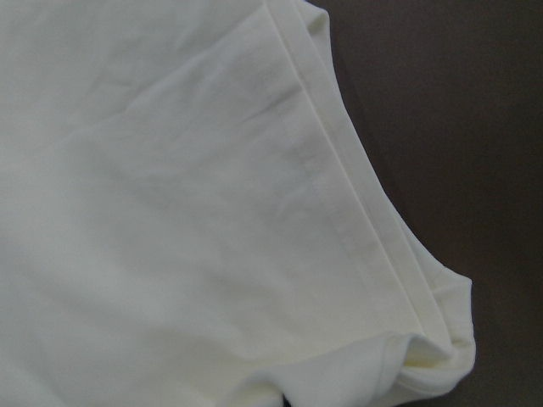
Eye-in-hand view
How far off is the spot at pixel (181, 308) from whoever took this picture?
It's about 0.237 m away.
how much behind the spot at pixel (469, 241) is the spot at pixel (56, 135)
by 0.048 m
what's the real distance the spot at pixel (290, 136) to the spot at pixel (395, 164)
approx 0.061 m
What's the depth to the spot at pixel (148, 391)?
0.243 m from the camera.
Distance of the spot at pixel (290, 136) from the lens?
I'd estimate 0.225 m.
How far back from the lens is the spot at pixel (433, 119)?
The spot at pixel (433, 119) sits about 0.212 m away.
